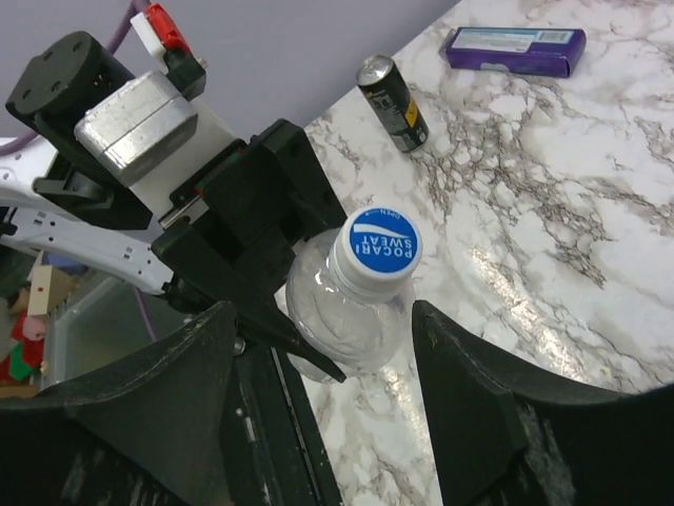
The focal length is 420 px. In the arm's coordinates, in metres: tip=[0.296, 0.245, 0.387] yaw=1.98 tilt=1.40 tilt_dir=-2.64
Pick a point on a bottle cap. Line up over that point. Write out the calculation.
Bottle cap: at (375, 255)
Spot straight below the gripper: (504, 422)
Gap right in the picture: about 0.022 m (measured in the arm's xy plane; from this camera angle, the point appears left of the landing spot)
Gap up in the picture: about 0.016 m
Picture right, in the arm's axes = (cos(yaw), sin(yaw)) = (cos(1.98), sin(1.98)) = (-0.398, 0.917)
Picture up, in the arm's axes = (-sin(yaw), cos(yaw)) = (-0.917, -0.398)
Move = gap right * picture right + gap up * picture up = 0.022 * (-0.398, 0.917) + 0.016 * (-0.917, -0.398) = (-0.023, 0.014) m
New position = tip + move = (0.296, 0.245) + (-0.023, 0.014) = (0.273, 0.259) m
Distance to move = sqrt((-0.023)^2 + 0.014^2) = 0.027 m
Lined up before the move (within 0.02 m)? 0.027 >= 0.02, so no
